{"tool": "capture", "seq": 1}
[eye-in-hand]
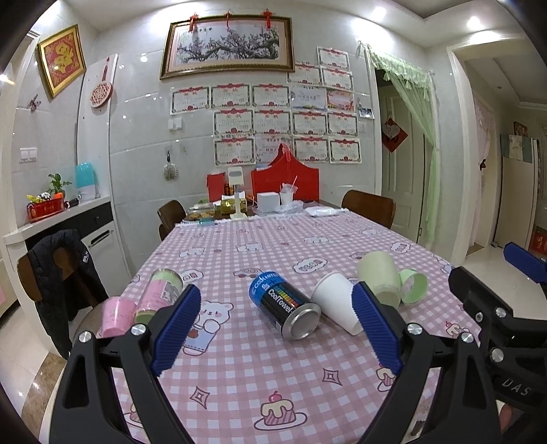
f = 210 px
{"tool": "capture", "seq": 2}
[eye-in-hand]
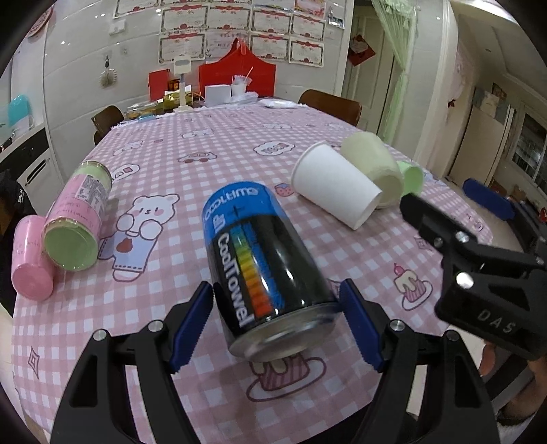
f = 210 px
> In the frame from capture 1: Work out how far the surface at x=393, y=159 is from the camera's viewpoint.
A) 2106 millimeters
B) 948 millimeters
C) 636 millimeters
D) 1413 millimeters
A
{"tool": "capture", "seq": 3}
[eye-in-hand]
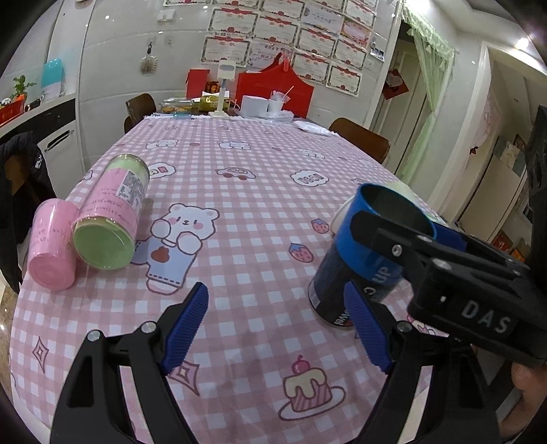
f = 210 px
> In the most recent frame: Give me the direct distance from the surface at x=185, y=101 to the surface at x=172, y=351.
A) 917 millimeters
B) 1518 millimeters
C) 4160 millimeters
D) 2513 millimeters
A
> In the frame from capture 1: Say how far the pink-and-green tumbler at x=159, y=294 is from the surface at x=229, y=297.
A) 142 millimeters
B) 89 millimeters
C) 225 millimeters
A
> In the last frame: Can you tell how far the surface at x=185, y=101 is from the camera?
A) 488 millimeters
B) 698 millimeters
B
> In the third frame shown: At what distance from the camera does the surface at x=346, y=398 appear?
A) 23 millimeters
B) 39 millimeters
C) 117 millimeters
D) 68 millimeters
C
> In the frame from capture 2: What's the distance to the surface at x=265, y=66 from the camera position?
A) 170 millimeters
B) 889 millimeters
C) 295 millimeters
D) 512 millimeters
B
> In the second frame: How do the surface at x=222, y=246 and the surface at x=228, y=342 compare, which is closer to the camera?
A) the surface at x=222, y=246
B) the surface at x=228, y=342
B
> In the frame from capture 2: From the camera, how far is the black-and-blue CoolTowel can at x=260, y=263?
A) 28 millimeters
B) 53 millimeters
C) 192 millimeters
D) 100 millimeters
D
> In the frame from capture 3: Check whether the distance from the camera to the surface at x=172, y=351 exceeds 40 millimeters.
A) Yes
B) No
A
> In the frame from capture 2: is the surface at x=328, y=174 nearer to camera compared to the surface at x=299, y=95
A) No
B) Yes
B
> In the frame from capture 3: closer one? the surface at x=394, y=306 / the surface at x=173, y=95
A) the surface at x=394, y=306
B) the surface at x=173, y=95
A
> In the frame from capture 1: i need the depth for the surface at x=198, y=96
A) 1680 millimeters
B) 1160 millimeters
B
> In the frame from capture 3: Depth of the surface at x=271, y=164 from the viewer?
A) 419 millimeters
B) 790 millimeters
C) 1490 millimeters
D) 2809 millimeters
A
